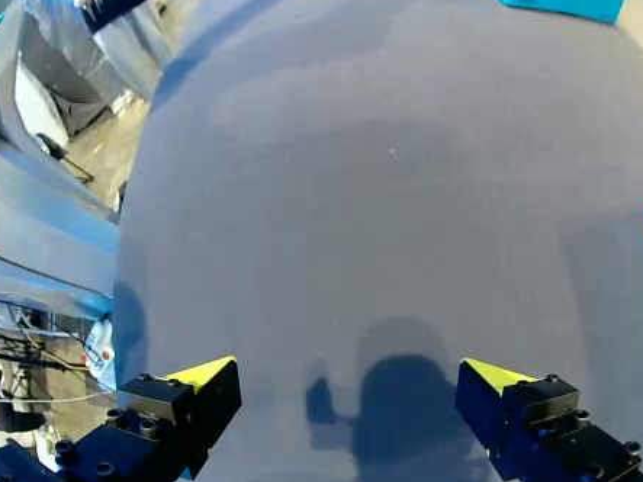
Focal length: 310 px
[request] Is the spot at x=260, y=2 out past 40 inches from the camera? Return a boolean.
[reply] false
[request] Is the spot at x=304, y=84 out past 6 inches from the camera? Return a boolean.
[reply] true
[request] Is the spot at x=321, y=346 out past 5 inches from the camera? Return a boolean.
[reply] true
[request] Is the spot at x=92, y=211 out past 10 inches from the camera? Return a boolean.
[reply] true
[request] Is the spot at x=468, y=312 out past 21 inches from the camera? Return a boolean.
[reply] false
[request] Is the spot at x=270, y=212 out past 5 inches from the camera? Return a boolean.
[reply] true
